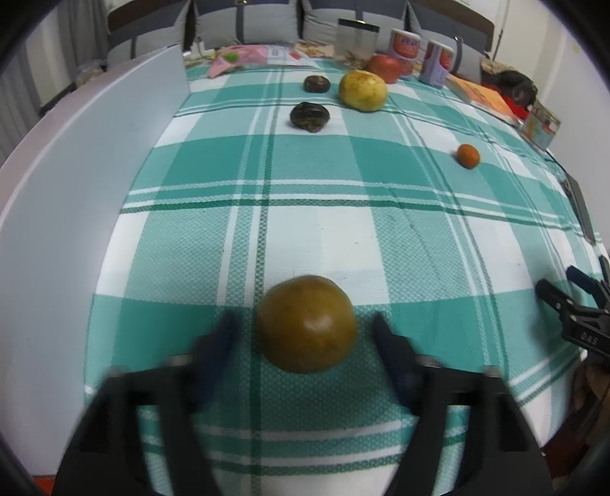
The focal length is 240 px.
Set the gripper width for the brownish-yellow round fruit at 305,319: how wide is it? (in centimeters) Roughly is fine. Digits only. 5
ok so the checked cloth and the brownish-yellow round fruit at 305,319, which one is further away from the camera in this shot checked cloth
